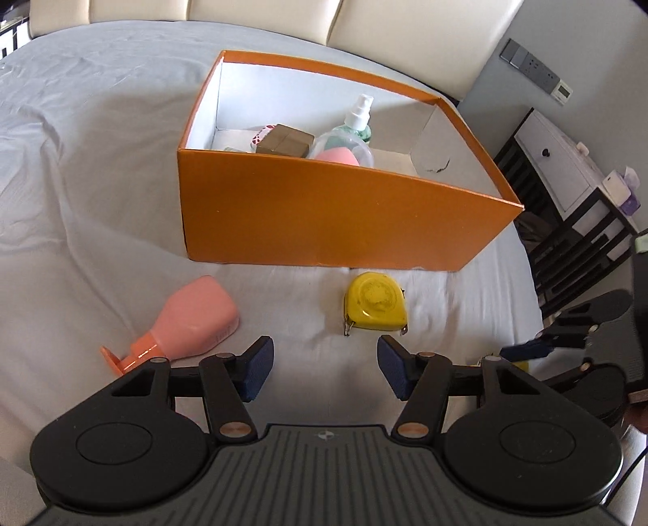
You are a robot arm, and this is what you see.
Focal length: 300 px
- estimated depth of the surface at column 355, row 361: 24.1 cm.
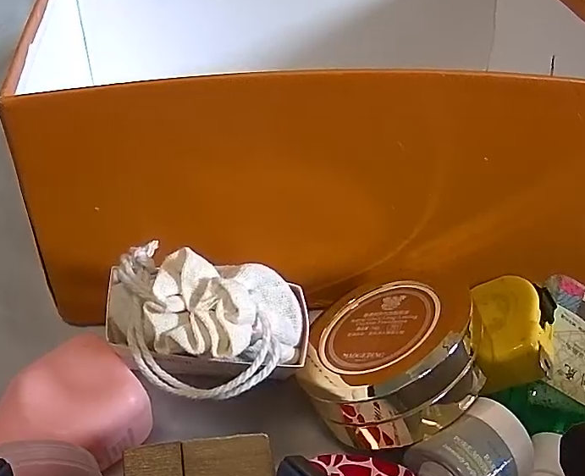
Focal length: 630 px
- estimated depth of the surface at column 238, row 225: 24.9 cm.
